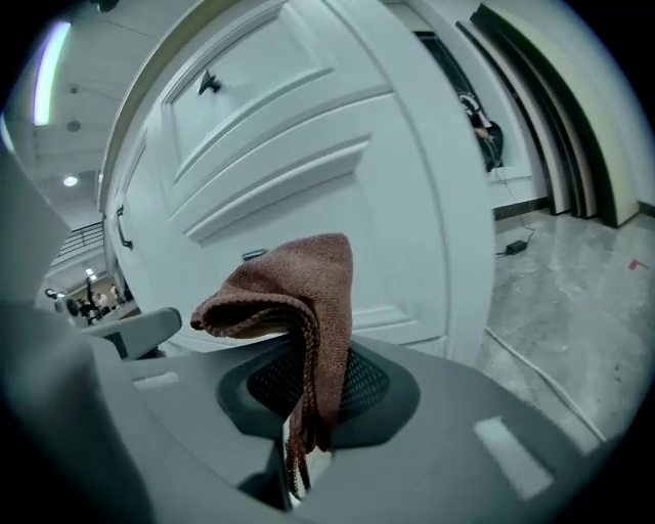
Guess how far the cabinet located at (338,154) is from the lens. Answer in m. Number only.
0.100
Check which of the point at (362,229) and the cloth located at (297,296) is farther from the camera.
point at (362,229)
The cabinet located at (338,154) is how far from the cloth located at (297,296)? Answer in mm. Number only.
101
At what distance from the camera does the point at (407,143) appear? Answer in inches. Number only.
3.5
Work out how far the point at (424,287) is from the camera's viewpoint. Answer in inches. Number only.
4.6
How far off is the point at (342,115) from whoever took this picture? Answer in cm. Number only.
9.0
